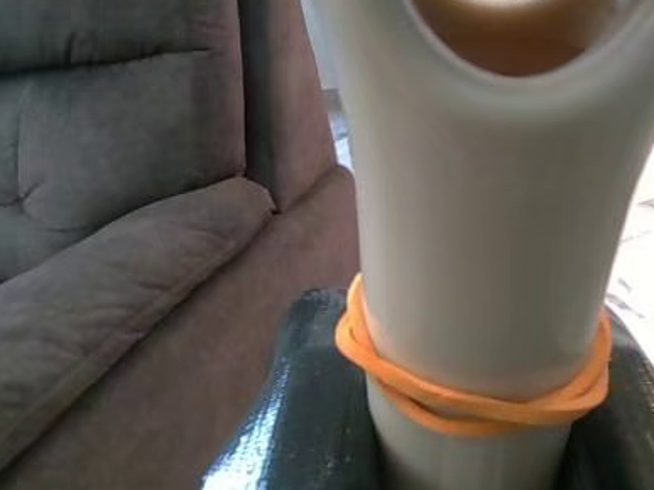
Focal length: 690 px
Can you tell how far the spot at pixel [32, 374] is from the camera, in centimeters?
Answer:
Close to 70.3 cm.
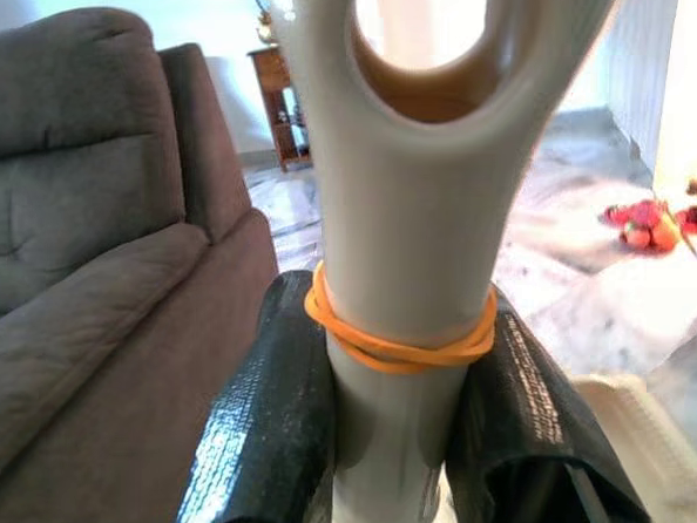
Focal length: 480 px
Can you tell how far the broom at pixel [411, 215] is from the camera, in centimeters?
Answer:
Close to 7.0 cm.
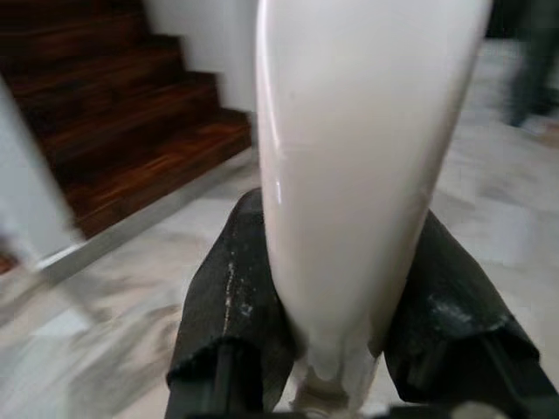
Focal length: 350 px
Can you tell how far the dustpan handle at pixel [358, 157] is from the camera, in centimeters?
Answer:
Close to 7.1 cm.
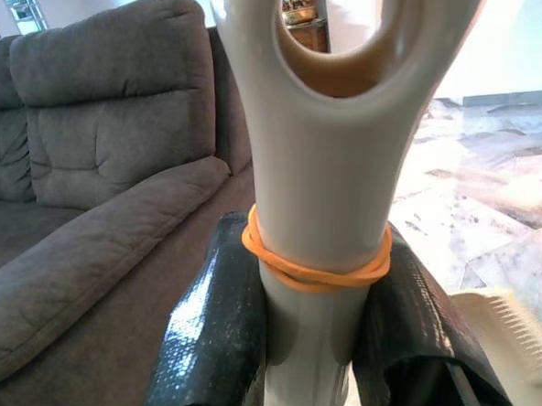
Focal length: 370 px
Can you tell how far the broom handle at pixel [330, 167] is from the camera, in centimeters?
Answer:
Close to 7.0 cm.
